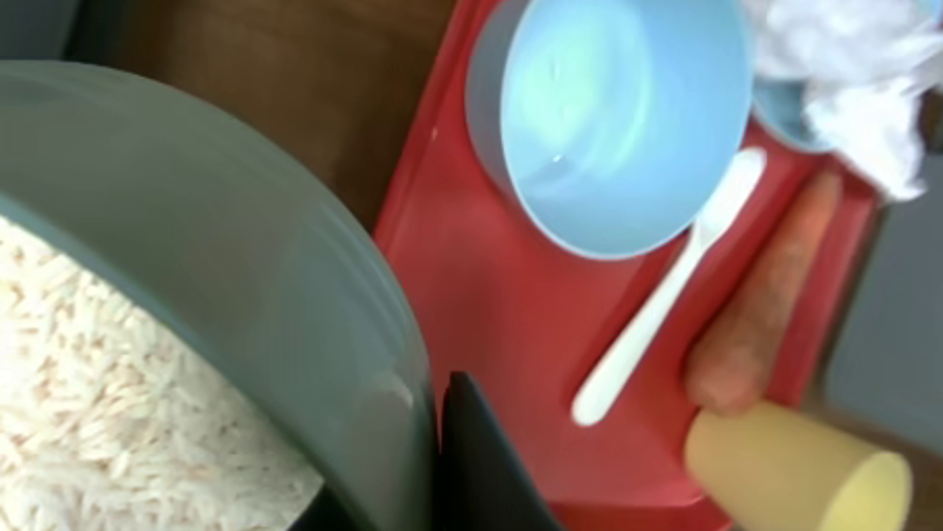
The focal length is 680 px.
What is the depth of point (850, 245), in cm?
38.8
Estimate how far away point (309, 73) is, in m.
0.236
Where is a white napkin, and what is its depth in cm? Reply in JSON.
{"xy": [846, 38], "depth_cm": 28.2}
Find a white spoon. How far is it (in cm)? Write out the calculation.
Location: (597, 393)
Edges: (577, 424), (760, 150)
Span in pixels = √((760 - 577)² + (424 - 150)²) = 329 px
Real span ≈ 16.2 cm
Depth = focal length · real span / span in pixels = 680 · 16.2 / 329 = 33.5 cm
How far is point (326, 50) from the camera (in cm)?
23.8
